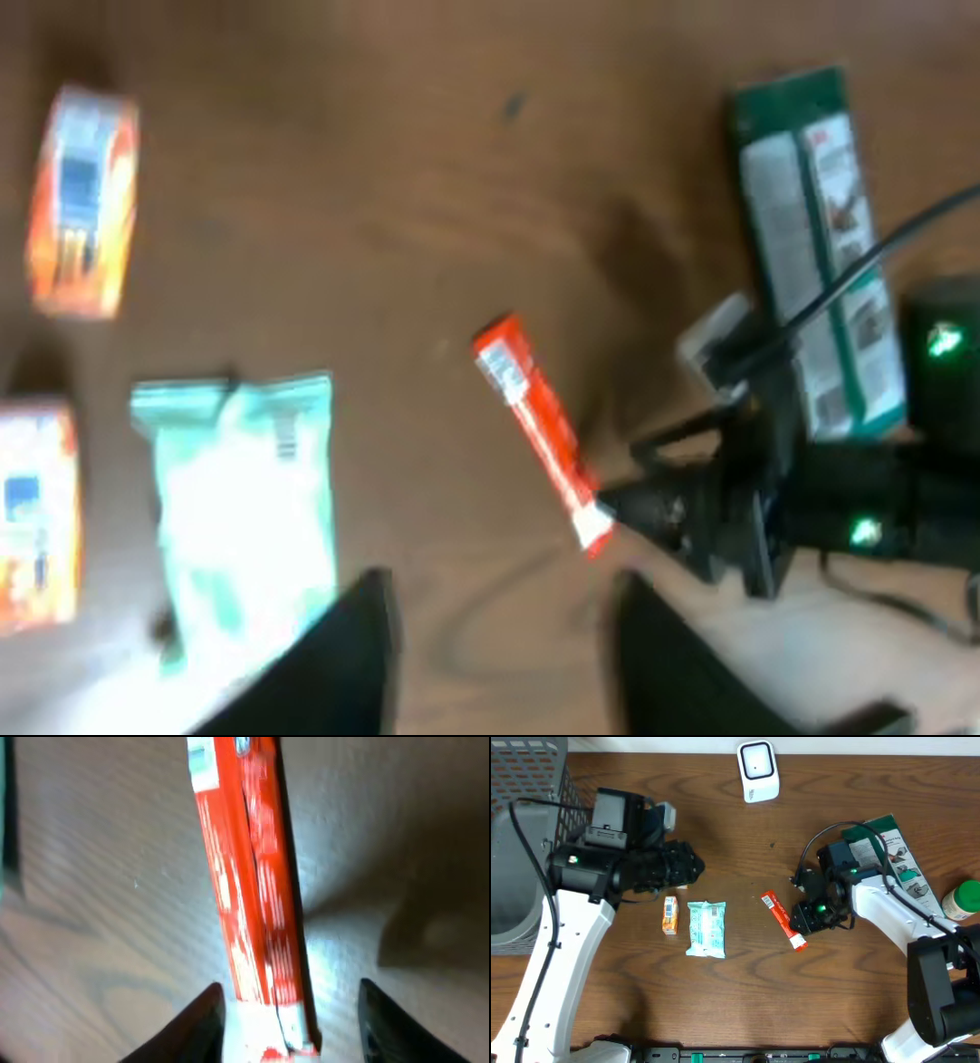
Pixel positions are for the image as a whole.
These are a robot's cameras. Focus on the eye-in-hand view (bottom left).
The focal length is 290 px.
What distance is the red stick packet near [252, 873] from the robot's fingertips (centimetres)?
Around 4.5 cm to the red stick packet near [252, 873].
